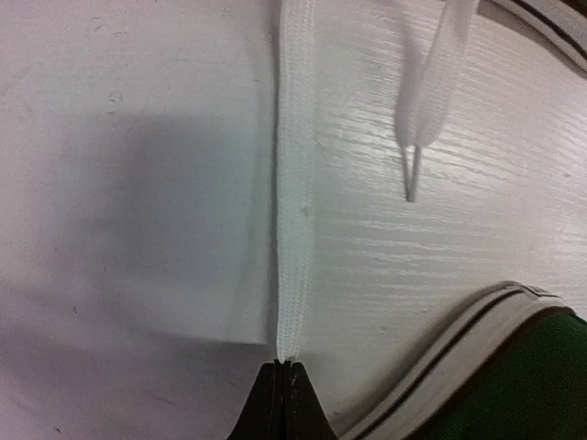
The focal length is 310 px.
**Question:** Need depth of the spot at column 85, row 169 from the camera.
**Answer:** Around 90 mm.

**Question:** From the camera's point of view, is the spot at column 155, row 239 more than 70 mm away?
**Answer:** Yes

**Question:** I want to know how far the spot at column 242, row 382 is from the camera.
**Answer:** Approximately 104 mm.

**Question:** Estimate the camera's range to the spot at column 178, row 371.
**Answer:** It's roughly 103 mm from the lens.

